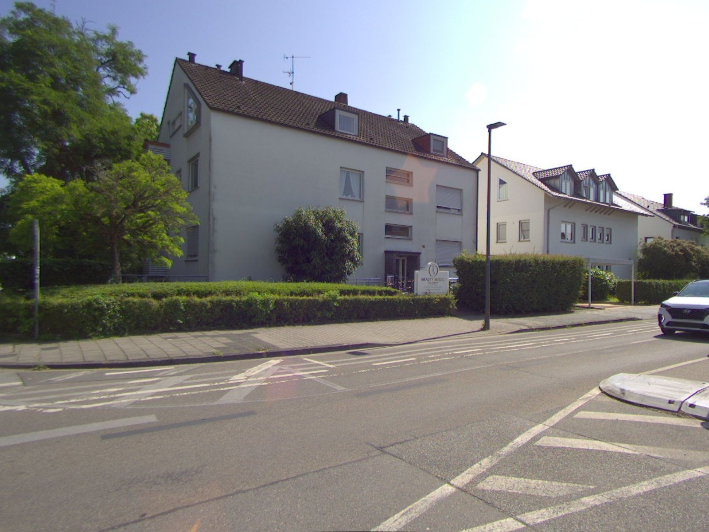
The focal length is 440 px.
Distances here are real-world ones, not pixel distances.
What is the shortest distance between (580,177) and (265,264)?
25.4 meters

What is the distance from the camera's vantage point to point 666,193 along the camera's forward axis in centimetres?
4996

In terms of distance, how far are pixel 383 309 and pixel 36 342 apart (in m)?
9.11

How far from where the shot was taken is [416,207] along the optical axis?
23.1 metres

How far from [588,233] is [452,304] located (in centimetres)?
2307

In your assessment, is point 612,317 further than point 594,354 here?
Yes

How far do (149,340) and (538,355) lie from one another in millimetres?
8210

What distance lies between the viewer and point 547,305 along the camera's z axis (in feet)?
62.4

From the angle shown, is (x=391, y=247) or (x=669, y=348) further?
(x=391, y=247)

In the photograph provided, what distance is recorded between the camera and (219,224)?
1726cm

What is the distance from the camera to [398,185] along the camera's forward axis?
73.6 feet

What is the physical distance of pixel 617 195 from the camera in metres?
45.1

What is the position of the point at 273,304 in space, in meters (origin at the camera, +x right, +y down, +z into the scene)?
(-2.25, 1.03, 12.28)

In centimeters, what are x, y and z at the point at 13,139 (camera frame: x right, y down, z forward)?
(-1478, -526, 1941)

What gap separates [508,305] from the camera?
17427 mm

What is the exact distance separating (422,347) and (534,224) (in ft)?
76.5

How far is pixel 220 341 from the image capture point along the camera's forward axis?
9.59m

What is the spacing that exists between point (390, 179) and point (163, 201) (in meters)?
14.7

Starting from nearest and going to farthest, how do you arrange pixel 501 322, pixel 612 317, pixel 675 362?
1. pixel 675 362
2. pixel 501 322
3. pixel 612 317

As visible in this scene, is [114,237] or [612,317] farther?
[612,317]

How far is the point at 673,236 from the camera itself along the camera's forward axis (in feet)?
140

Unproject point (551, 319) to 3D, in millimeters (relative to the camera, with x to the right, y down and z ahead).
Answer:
(7214, 1894, 15743)

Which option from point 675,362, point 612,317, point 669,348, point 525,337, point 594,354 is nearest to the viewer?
point 675,362
